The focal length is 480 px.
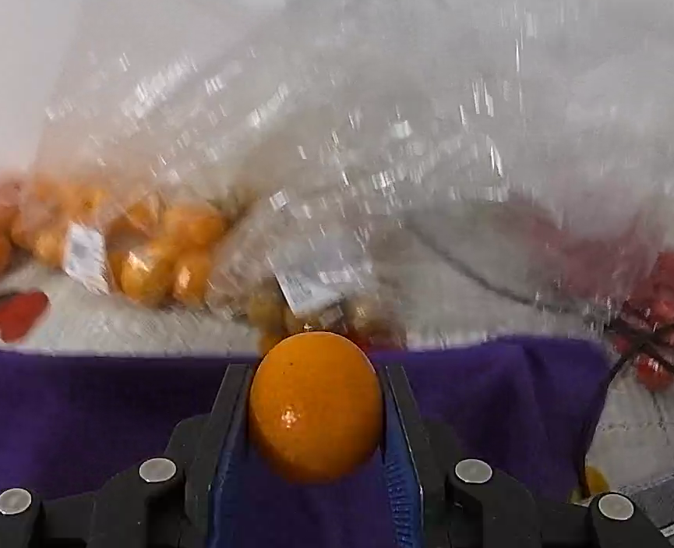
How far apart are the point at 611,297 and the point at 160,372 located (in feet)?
0.771

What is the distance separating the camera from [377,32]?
0.787 ft

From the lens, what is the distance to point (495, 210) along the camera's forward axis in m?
0.203

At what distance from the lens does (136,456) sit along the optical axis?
0.699ft

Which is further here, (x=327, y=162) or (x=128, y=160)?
(x=128, y=160)

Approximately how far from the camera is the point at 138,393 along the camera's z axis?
22.4 cm

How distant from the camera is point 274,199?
257 millimetres

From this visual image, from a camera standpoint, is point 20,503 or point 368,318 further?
point 368,318

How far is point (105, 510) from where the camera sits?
0.065m

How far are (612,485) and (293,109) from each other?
10.12 inches

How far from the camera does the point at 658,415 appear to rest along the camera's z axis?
21.2 centimetres

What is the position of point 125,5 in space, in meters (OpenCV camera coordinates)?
(-0.111, -0.141, 0.206)

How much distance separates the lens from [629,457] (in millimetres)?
197

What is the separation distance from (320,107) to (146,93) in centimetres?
11.2

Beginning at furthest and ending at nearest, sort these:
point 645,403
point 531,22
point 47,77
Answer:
point 47,77 → point 531,22 → point 645,403

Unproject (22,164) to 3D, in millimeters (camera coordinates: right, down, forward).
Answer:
(-290, -100, 368)

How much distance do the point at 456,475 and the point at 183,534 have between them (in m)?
0.048

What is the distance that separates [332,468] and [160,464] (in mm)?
37

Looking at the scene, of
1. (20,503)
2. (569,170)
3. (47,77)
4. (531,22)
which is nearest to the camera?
(20,503)

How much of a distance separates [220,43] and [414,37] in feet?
0.364

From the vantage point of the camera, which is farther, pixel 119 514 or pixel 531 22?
pixel 531 22

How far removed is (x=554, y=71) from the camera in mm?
279

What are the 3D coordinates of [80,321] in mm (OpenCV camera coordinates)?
(-171, 33, 289)
